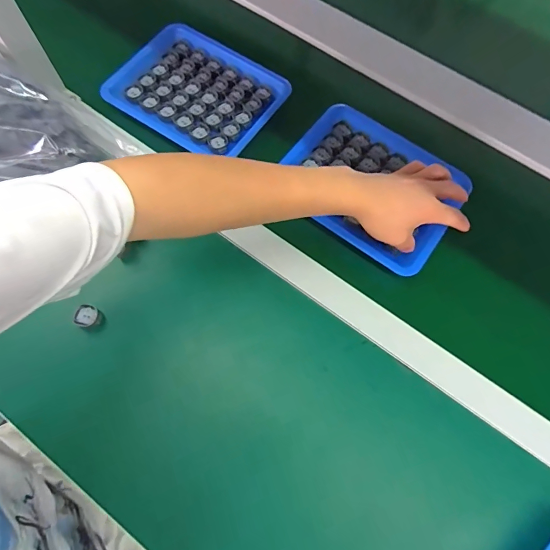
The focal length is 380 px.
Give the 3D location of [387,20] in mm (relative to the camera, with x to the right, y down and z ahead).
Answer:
(268, -607, 915)

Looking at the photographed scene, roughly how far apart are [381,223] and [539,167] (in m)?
0.32

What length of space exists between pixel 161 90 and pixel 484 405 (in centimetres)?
56.8

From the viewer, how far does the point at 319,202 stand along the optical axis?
0.37 meters

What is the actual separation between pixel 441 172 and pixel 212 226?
10.50 inches

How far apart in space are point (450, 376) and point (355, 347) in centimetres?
10.5

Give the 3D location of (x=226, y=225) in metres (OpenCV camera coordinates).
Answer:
(-0.046, -0.047, 0.362)

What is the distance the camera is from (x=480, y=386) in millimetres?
415

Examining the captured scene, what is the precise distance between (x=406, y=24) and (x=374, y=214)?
29.82 inches

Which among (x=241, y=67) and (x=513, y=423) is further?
(x=241, y=67)

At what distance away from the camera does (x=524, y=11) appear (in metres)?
0.69

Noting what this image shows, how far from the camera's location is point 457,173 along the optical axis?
49.5 cm

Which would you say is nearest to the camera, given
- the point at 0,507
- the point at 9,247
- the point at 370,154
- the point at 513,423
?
the point at 9,247

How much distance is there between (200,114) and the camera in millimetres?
531

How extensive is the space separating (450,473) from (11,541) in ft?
1.29

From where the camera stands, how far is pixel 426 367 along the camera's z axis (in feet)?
1.38

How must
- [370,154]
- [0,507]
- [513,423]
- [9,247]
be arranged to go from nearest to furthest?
[9,247]
[0,507]
[513,423]
[370,154]

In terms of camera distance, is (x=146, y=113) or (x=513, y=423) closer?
(x=513, y=423)

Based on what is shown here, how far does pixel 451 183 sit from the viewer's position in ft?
1.42

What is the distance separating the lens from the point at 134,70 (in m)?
0.54

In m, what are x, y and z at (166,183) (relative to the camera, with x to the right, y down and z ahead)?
(-0.090, -0.076, 0.318)

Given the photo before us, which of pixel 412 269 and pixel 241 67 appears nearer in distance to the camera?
pixel 412 269

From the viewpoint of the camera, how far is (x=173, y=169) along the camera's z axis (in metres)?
0.32
